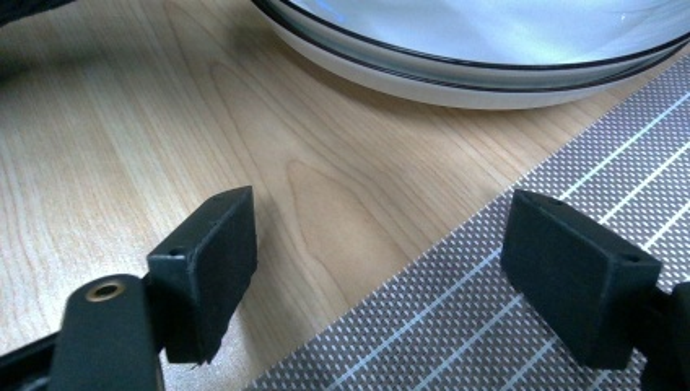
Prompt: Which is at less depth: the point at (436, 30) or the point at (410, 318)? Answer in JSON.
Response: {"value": "point at (410, 318)"}

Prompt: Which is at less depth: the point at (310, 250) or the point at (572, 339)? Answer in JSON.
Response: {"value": "point at (572, 339)"}

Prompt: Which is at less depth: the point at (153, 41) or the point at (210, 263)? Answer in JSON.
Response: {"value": "point at (210, 263)"}

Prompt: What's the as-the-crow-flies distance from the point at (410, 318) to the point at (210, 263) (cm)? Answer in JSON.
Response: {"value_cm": 5.6}

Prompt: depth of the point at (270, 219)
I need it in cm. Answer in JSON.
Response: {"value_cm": 11.0}

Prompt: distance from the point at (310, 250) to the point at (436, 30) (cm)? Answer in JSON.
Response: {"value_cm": 9.7}

